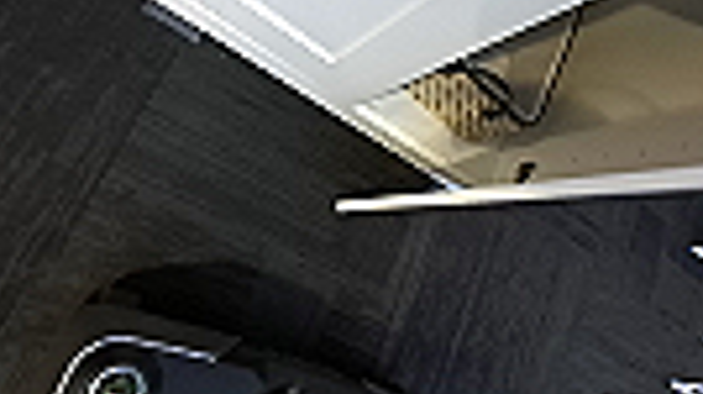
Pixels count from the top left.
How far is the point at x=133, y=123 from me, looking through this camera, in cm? 80.3 centimetres
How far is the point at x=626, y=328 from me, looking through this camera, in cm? 145.6 centimetres
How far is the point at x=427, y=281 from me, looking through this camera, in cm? 107.7 centimetres
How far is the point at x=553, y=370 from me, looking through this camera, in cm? 126.3 centimetres
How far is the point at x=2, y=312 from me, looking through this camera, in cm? 69.6 centimetres
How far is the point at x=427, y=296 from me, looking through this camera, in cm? 107.0 centimetres
